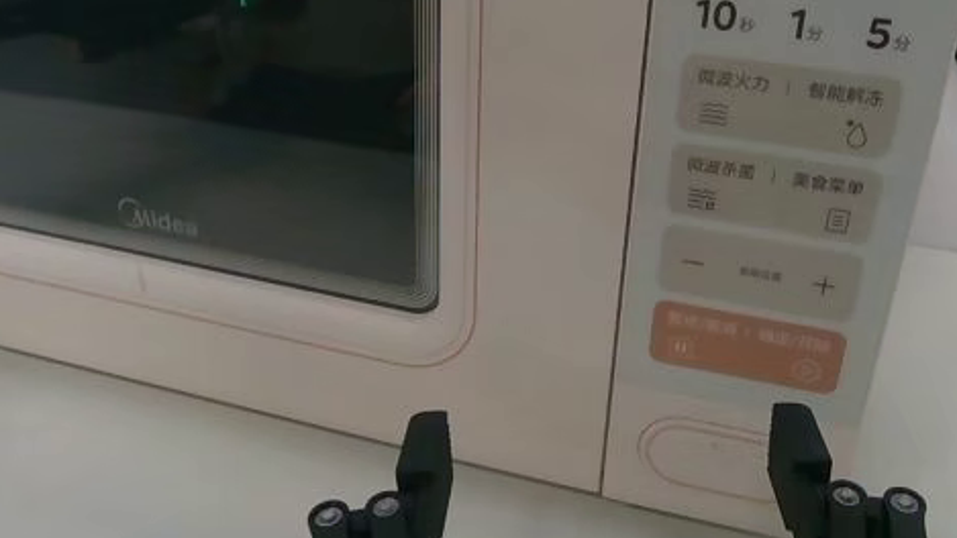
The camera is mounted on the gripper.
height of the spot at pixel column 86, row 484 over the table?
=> 0.0 cm
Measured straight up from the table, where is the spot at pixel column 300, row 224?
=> 9.9 cm
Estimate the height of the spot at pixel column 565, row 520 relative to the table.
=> 0.0 cm
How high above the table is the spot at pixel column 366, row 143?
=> 13.4 cm
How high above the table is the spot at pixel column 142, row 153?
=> 11.6 cm
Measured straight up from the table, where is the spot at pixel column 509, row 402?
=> 4.7 cm
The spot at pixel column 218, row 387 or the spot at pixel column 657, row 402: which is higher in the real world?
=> the spot at pixel column 657, row 402
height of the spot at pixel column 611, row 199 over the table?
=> 13.1 cm
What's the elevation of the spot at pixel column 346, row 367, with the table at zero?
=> 4.4 cm
